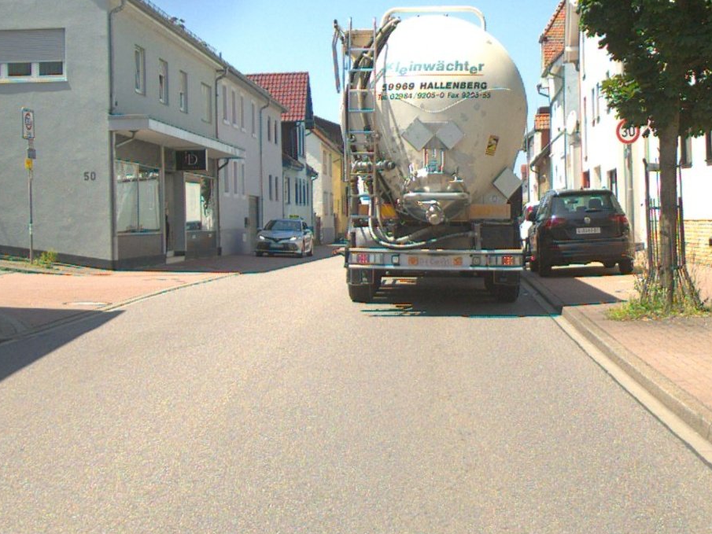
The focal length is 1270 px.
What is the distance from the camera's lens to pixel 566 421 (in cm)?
852

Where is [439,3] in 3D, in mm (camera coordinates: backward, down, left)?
(-16596, -3311, -1101)

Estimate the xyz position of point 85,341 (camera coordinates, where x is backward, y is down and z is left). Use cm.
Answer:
(-1461, 81, 307)

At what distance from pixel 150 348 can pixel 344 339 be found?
2062 millimetres

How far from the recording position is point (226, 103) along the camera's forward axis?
162 feet

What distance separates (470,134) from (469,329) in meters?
2.72

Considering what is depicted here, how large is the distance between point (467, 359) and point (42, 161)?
22294 mm

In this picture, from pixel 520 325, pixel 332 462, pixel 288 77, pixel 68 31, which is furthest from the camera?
pixel 288 77

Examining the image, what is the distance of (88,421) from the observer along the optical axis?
911 cm

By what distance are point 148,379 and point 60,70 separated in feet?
75.4

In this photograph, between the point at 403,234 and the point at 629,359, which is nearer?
the point at 629,359

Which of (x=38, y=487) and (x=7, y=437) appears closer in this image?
(x=38, y=487)

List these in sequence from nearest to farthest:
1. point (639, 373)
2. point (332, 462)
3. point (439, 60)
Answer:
point (332, 462) < point (639, 373) < point (439, 60)

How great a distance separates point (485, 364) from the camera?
11373mm

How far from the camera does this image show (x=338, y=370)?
36.2 feet

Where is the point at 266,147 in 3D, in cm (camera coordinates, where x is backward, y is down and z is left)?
(-5989, -539, 424)

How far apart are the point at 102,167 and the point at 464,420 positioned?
24.5 meters

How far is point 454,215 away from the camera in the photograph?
646 inches

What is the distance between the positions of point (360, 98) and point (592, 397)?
7.54 metres

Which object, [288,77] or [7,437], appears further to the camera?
[288,77]

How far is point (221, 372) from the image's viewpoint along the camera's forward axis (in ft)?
36.4

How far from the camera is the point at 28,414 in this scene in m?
9.56

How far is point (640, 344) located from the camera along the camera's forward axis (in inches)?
472
